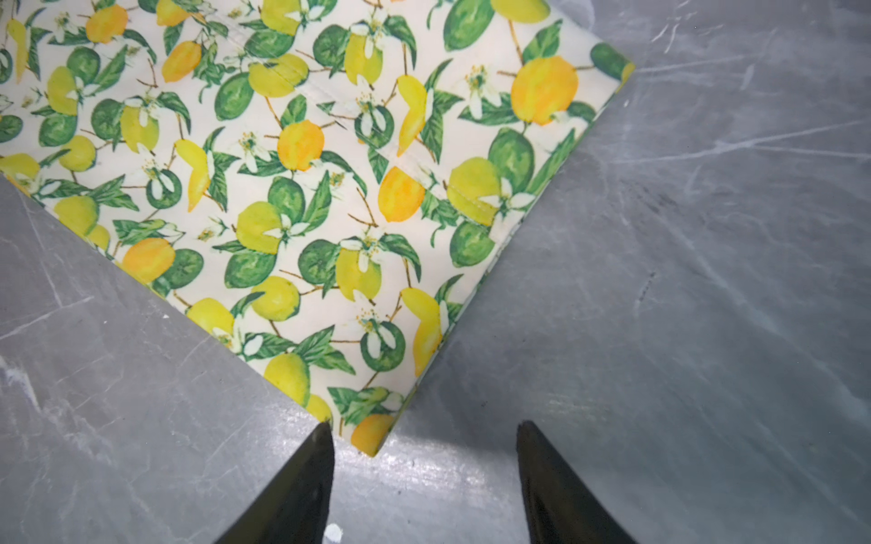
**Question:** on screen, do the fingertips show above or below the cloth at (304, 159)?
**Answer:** below

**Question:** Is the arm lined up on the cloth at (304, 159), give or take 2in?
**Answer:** no

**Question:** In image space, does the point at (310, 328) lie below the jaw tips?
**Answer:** no

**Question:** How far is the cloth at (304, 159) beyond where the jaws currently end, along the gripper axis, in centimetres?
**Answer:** 8.6cm

